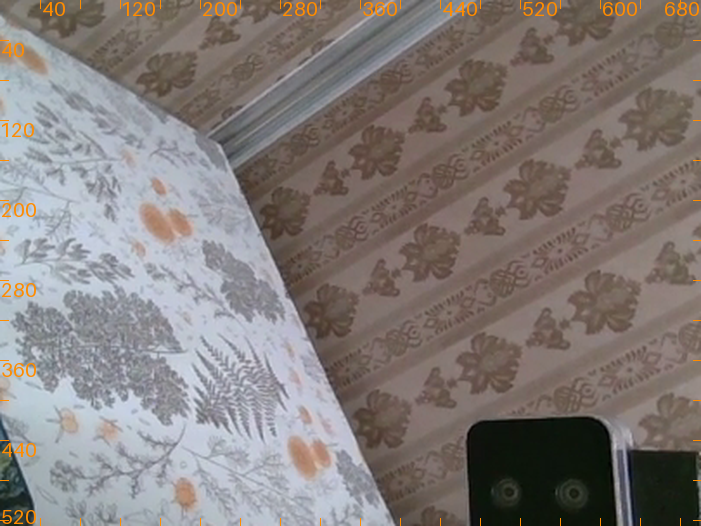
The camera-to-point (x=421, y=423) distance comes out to 28.8 inches.
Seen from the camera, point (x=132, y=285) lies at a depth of 19.6 inches.
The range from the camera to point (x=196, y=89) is 31.0 inches.
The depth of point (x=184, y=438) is 17.7 inches.
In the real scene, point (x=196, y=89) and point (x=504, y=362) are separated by 18.2 inches, point to point.
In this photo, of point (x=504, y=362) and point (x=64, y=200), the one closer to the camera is point (x=64, y=200).
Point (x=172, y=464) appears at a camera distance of 16.7 inches.
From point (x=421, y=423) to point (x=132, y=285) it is 14.5 inches.
